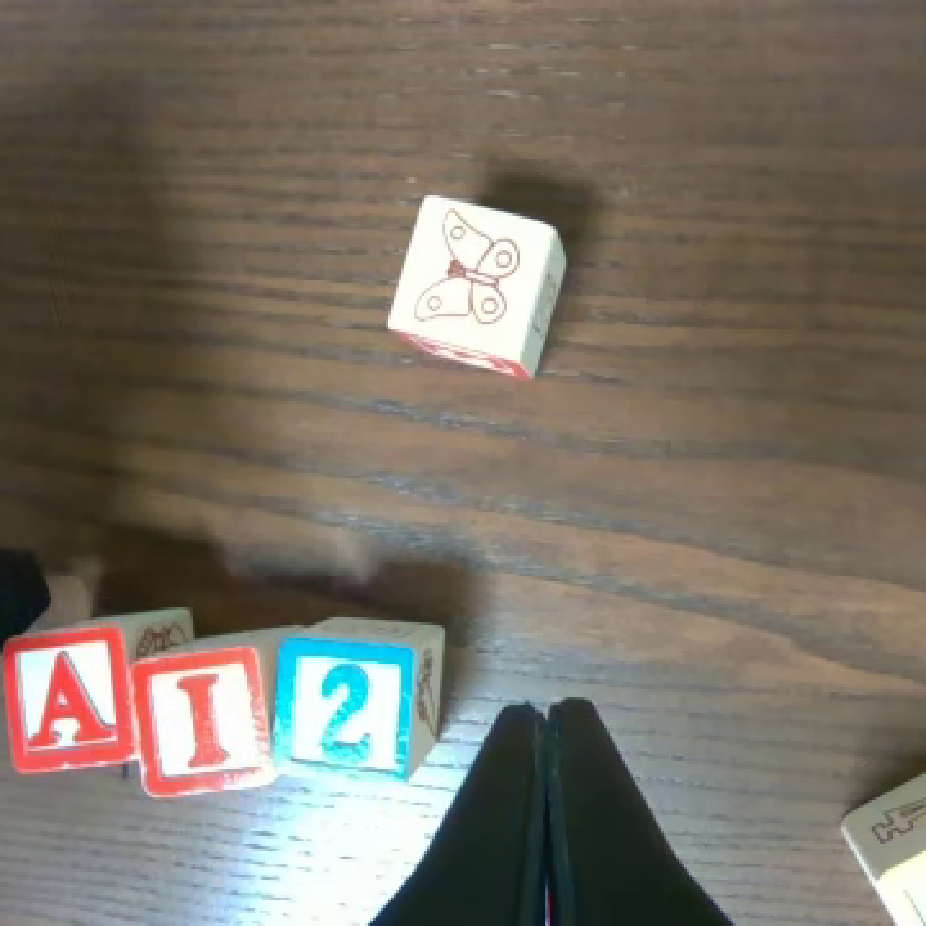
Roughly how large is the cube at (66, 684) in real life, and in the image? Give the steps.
Physical size: about 3.0 cm
Edges: (59, 631), (77, 768)
Apparent size = sqrt((77 - 59)^2 + (768 - 631)^2) = 138 px
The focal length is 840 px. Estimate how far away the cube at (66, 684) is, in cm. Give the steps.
Distance from the camera = focal length * physical size / apparent size = 840 * 3.0 / 138 = 18.3 cm
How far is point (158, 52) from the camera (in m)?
0.22
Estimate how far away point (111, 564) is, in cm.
21.5
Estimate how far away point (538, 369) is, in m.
0.20
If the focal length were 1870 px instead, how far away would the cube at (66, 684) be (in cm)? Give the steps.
Distance from the camera = focal length * physical size / apparent size = 1870 * 3.0 / 138 = 40.7 cm
